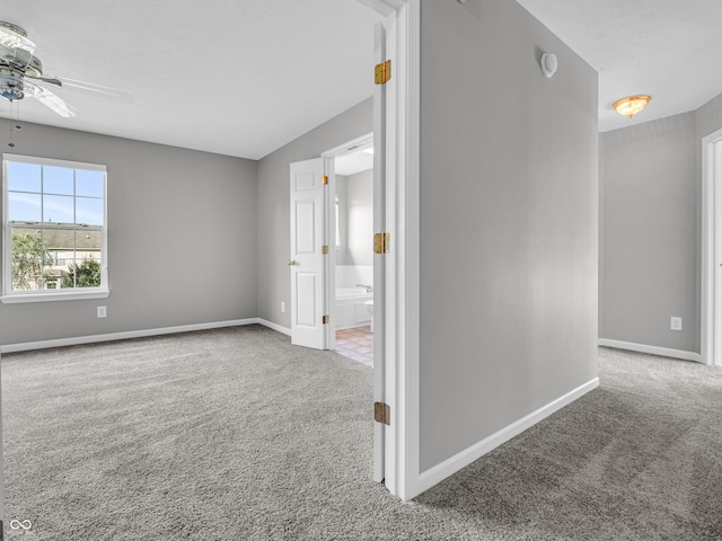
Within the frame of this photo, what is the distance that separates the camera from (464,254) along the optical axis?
1817 mm

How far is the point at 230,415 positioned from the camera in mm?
2422

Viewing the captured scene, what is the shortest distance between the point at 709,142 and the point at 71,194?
674 centimetres

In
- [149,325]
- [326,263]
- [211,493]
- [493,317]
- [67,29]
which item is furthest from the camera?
[149,325]

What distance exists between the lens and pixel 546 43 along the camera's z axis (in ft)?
7.64

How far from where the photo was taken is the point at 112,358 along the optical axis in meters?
3.74

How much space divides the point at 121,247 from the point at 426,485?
4.61 m

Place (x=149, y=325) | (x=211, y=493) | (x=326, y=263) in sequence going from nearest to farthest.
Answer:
(x=211, y=493), (x=326, y=263), (x=149, y=325)

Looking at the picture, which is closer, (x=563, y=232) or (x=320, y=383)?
(x=563, y=232)

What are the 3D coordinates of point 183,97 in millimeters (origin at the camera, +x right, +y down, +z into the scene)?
(-1681, -1638, 3477)

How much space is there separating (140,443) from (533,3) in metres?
3.37

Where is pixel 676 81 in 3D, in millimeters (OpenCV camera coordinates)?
(2619, -1570, 3053)

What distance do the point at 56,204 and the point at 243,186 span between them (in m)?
2.23

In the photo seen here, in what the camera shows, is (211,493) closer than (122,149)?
Yes

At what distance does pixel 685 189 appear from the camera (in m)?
3.70

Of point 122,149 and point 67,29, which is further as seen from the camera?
point 122,149

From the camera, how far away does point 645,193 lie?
13.0ft

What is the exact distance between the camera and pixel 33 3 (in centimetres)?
222

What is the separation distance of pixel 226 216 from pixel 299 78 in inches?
112

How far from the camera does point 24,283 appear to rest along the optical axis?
13.5 ft

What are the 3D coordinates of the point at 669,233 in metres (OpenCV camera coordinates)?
(3.20, -0.38, 3.81)

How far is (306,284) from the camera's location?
429 cm

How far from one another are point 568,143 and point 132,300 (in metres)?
5.02
